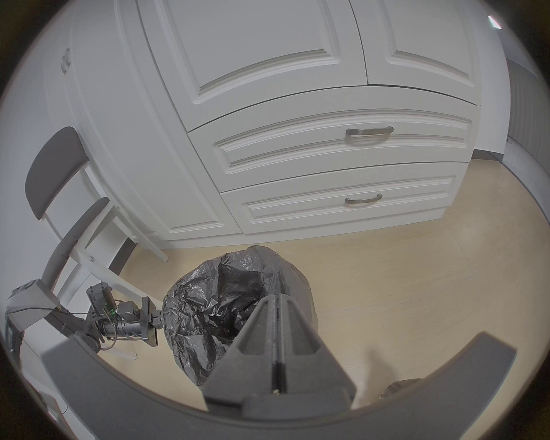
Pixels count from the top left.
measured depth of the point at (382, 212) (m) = 0.411
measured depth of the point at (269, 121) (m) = 0.268
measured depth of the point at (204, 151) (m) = 0.322
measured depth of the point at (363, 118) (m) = 0.241
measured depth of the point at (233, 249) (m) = 0.605
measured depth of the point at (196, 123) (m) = 0.272
